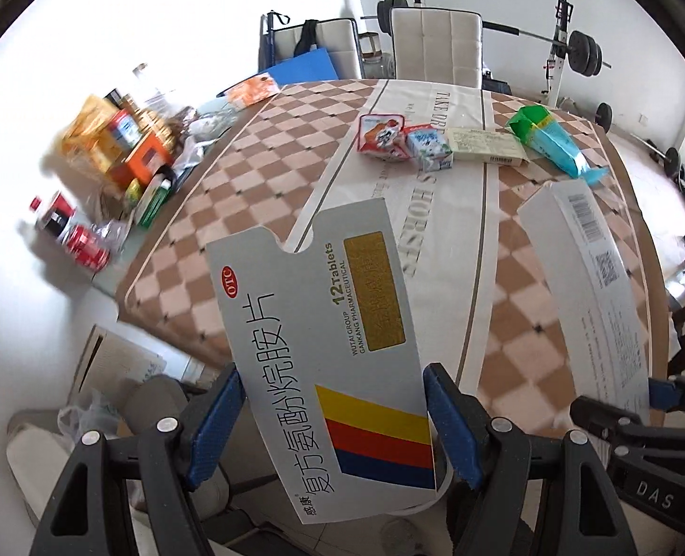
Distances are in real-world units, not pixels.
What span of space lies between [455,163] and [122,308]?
0.624 meters

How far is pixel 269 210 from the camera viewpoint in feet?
1.404

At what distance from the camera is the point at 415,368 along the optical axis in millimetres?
122

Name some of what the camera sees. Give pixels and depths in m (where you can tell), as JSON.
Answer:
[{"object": "green-blue packet", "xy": [553, 140], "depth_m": 0.342}, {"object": "toothpaste box", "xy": [586, 294]}, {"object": "seat", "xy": [39, 463]}, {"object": "white chair", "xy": [435, 43]}, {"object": "checkered tablecloth", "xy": [255, 175], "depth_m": 0.479}, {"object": "silver tablet box", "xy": [317, 336], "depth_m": 0.122}]

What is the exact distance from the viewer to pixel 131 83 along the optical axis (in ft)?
1.639

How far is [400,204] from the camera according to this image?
1.264ft

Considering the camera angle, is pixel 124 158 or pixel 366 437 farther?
pixel 124 158

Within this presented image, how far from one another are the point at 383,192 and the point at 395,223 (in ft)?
0.196

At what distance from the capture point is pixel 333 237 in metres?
0.121

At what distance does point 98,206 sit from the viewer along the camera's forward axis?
20.00 inches

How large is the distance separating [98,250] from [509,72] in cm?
265.7

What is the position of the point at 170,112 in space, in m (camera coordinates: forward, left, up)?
(0.585, 0.452, 0.449)

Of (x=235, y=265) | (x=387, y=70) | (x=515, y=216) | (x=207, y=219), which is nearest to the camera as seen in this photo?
(x=235, y=265)

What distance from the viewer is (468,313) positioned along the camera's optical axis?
11.66 inches

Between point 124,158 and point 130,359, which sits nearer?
point 124,158

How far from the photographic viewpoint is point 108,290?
0.441 metres

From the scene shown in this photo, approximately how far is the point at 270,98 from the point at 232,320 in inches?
29.13

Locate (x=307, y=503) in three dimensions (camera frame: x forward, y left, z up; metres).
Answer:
(0.121, 0.018, -0.121)
